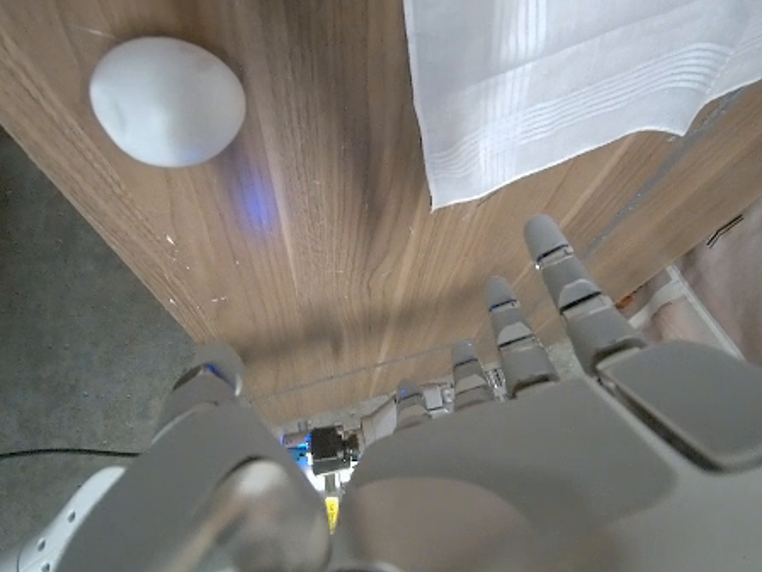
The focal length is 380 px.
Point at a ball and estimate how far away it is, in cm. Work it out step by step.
Location: (167, 97)
Edge pixels: (129, 156), (201, 48)
Apparent size = √((201 - 129)² + (156 - 48)²) = 130 px
Real size ≈ 4.9 cm
Distance from the camera = focal length · real size / apparent size = 380 · 4.9 / 130 = 14.3 cm
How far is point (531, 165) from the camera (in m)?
0.299
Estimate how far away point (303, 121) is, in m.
0.208
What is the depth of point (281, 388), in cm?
60.8
